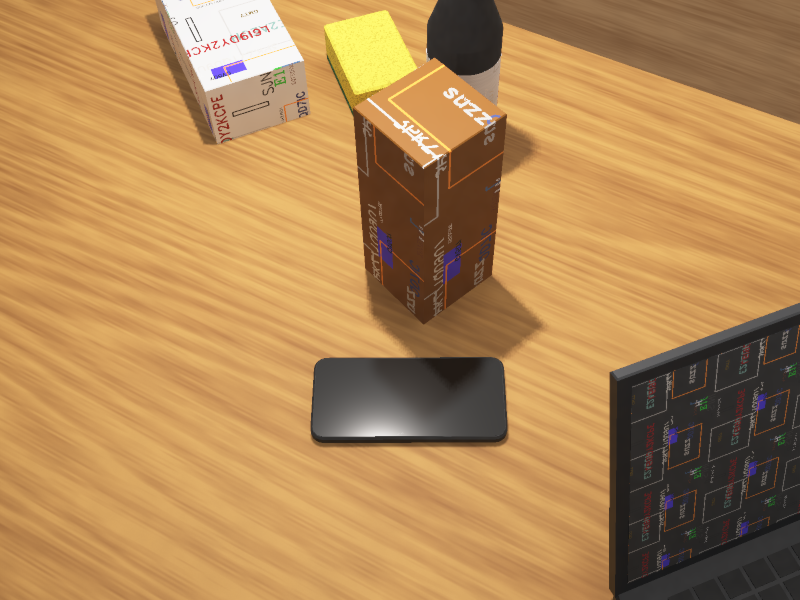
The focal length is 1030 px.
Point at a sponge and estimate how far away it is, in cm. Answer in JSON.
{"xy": [366, 55], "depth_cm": 93.2}
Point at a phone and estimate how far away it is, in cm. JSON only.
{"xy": [409, 400], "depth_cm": 76.8}
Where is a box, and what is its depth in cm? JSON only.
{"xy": [429, 186], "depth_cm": 68.2}
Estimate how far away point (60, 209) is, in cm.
88.9
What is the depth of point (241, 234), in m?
0.87
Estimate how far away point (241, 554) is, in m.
0.71
